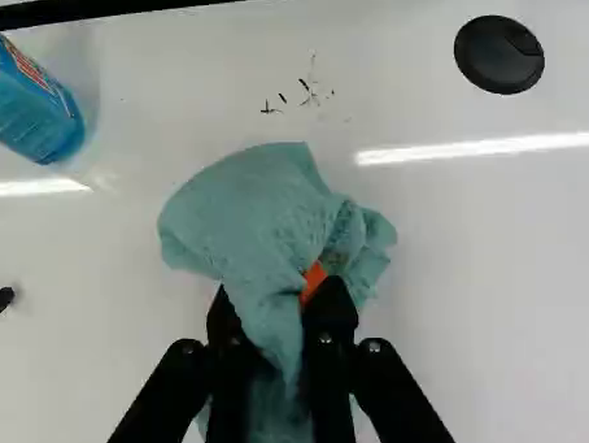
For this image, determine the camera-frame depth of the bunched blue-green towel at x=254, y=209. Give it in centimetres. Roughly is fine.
12
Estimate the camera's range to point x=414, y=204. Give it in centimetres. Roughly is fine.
28
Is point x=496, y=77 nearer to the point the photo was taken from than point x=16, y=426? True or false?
False
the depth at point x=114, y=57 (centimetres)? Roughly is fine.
30
